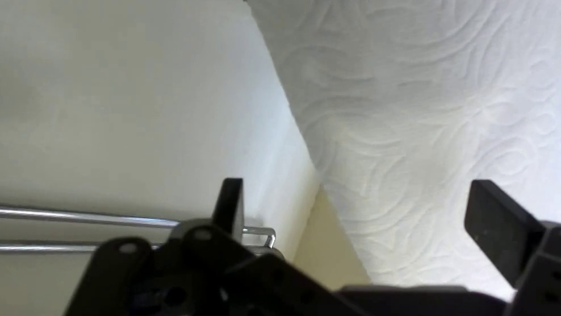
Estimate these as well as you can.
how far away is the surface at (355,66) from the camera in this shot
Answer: 0.149 m
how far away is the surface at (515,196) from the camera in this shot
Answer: 0.188 m
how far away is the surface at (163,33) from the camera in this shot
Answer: 0.216 m
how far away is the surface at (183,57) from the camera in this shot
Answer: 0.229 m
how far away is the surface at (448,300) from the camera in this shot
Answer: 0.093 m
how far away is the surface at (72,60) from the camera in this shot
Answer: 0.187 m
